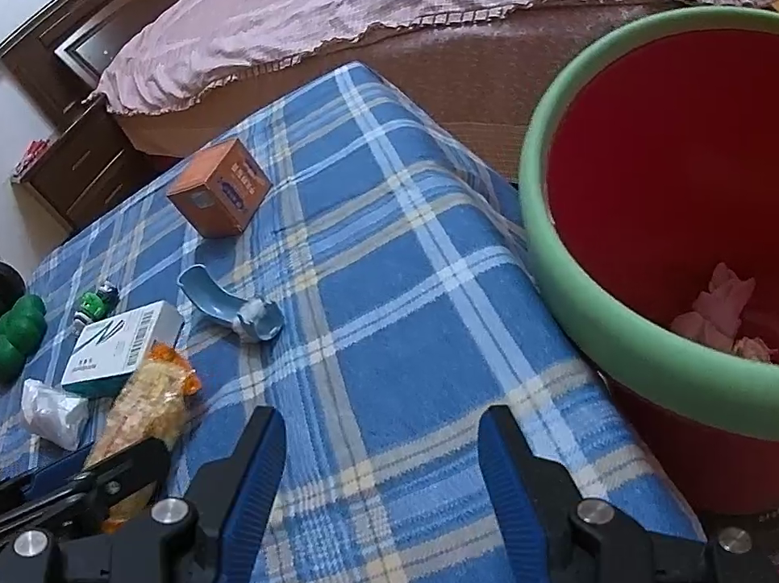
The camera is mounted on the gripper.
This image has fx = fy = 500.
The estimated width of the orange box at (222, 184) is 6 centimetres.
